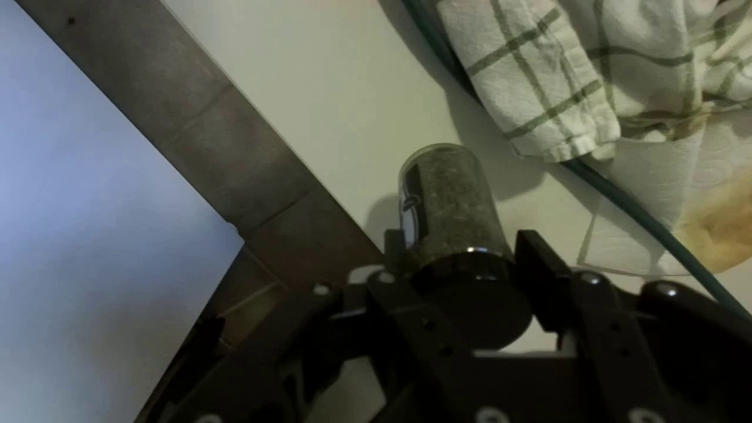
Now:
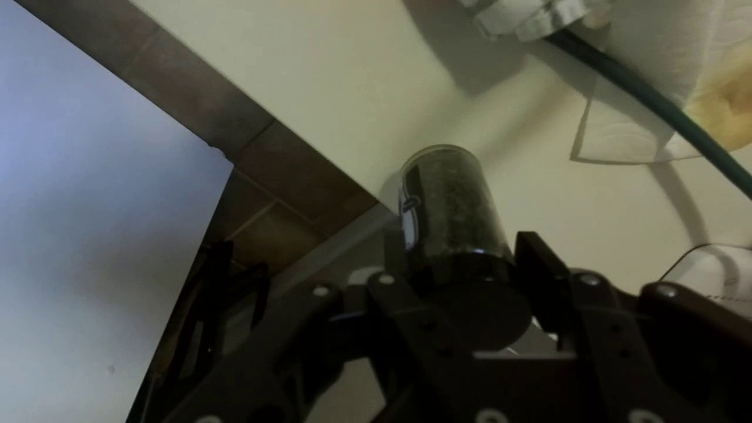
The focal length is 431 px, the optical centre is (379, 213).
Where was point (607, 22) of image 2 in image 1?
[611, 157]
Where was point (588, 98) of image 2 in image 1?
[594, 214]
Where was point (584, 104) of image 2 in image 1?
[590, 218]
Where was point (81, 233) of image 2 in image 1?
[91, 287]
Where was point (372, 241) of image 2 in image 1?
hidden
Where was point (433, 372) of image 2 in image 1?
on the gripper
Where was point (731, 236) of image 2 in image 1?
hidden
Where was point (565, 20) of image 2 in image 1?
[580, 151]
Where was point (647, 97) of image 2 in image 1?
[642, 218]
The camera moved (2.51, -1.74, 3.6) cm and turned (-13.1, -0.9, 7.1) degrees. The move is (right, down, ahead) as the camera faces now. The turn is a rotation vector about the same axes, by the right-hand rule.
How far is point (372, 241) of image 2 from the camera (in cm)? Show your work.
Match in image 1: hidden, so can't triangulate
Estimated depth: about 114.7 cm
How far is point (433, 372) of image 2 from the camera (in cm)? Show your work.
Match in image 1: it moves with the camera, so can't triangulate
Estimated depth: about 8.1 cm
